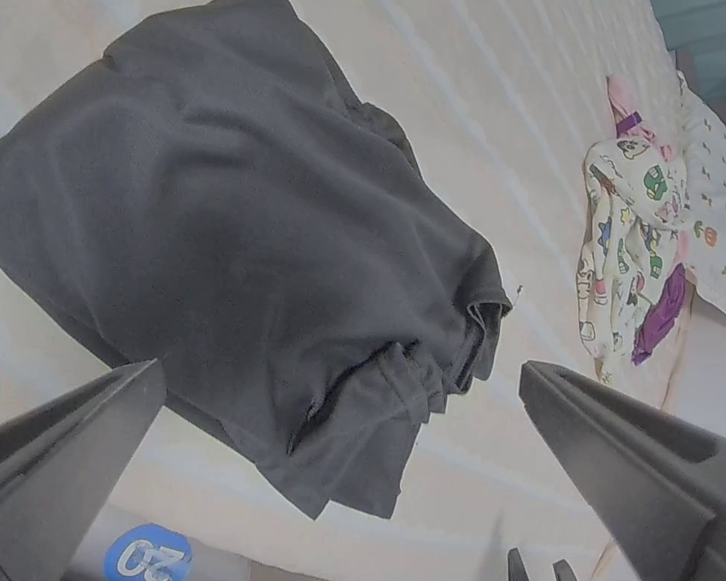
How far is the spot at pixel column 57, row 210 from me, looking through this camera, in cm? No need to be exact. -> 13 cm
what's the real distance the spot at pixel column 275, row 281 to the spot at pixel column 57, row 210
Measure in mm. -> 103 mm
